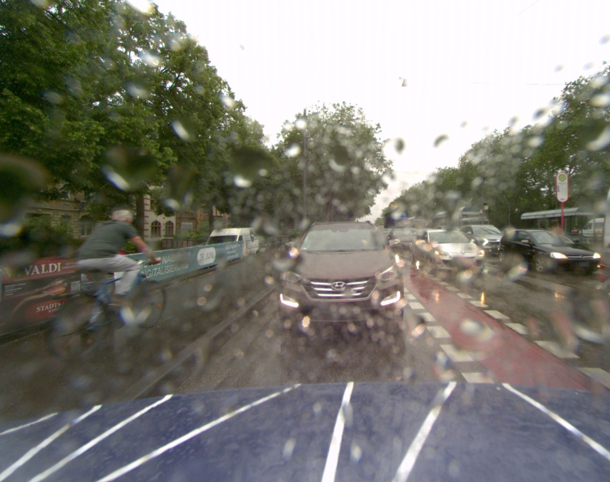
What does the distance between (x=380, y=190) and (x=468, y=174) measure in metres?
20.2

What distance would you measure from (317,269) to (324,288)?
65 cm

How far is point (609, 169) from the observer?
2619 centimetres

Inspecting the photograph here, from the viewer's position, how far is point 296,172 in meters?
36.7

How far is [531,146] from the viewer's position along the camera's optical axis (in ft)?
141

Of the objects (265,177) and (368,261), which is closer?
(368,261)

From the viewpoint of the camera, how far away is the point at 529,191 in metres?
45.6

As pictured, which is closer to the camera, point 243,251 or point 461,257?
point 461,257

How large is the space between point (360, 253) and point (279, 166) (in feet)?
96.0

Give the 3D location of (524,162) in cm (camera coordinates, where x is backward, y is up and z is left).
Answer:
(-4382, 1270, -3570)

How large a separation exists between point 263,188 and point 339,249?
2656cm

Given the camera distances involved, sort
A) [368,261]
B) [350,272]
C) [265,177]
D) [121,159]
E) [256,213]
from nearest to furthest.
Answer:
[350,272] < [368,261] < [121,159] < [265,177] < [256,213]

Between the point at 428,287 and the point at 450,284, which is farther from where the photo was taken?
the point at 450,284

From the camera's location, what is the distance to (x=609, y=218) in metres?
6.01

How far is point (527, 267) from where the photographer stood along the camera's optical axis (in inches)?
366

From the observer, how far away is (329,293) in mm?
3955

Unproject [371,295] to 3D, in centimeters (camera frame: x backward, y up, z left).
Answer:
(-396, -73, -91)

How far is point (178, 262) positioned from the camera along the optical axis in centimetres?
884

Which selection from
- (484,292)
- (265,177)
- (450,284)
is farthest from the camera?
(265,177)

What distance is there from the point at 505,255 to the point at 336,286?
10178 millimetres

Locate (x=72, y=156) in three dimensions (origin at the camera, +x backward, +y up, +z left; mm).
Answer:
(-9092, 2269, 6060)

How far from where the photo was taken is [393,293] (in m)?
4.08

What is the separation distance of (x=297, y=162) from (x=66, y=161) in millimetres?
34892
